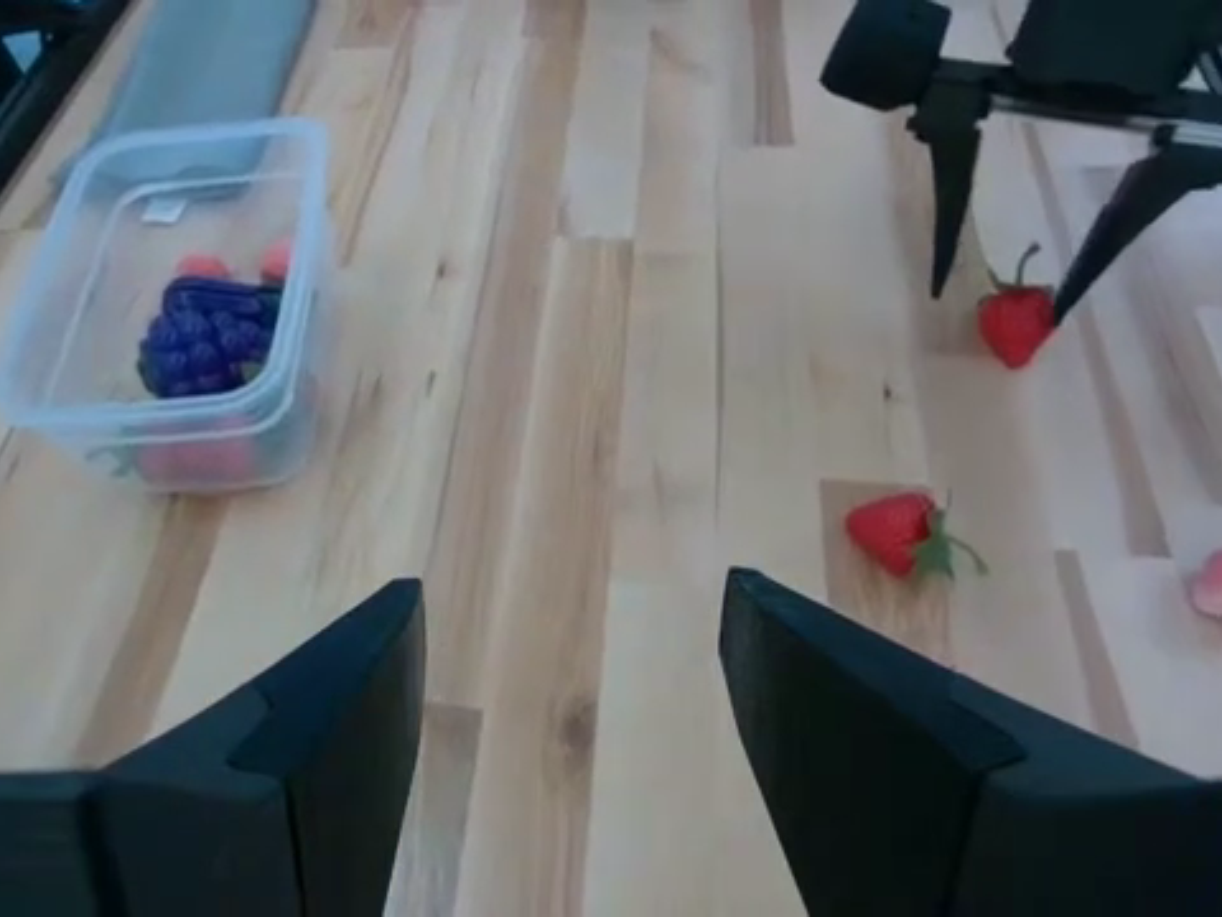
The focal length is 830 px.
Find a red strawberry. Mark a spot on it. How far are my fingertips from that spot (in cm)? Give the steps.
Where the fingertips would meet: pixel (568, 611), depth: about 11.0 cm
Red strawberry: pixel (1019, 306), depth: about 36.7 cm
Ahead = object depth - fingertip depth = 36.7 - 11.0 = 25.7 cm
Right of the fingertips: about 22.7 cm
Down from the fingertips: about -9.1 cm
Distance = sqrt(ahead^2 + right^2 + down^2) = sqrt(25.7^2 + 22.7^2 + (-9.1)^2) = 35.5 cm
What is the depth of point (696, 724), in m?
0.31
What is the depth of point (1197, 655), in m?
0.30
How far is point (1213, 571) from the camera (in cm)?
30.6
